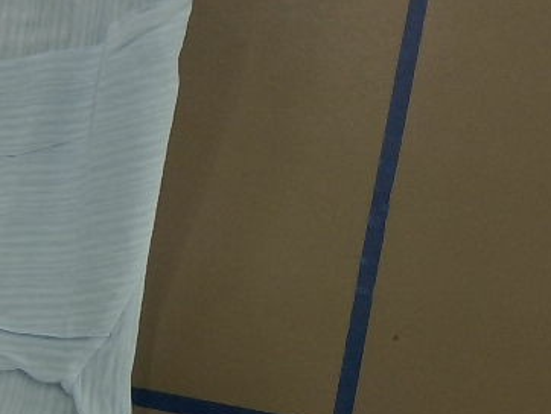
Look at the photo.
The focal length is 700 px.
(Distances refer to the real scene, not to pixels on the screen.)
> Q: distance between point <500, 280> and point <64, 49>?
Around 269mm, point to point.
> Give me the range from the camera to point <31, 175>.
I'd say 372mm.
> Need depth of point <131, 244> from the camera.
That's 366mm.
> depth from camera for point <64, 239>
Depth: 368mm.
> Compute the norm of the vector from point <481, 131> to point <64, 239>.
Roughly 235mm.
> Depth estimate for point <500, 280>, please.
I'd say 395mm.
